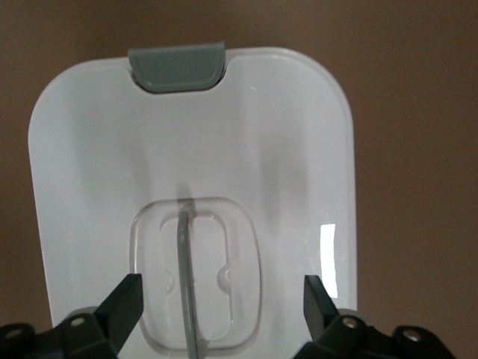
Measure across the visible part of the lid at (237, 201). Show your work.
True size ≈ 23.0 cm
Edge pixels: (37, 207), (354, 199)
Size in the image = √((354 − 37)² + (207 − 199)²) = 317 px
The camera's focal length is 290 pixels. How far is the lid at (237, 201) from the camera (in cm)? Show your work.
Distance from the camera = focal length × true size / size in the image = 290 × 23.0 / 317 = 21.0 cm
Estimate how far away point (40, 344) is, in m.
0.102
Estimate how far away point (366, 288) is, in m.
0.360
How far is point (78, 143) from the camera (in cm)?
20.2
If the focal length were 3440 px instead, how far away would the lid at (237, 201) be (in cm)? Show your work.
Distance from the camera = focal length × true size / size in the image = 3440 × 23.0 / 317 = 249.6 cm
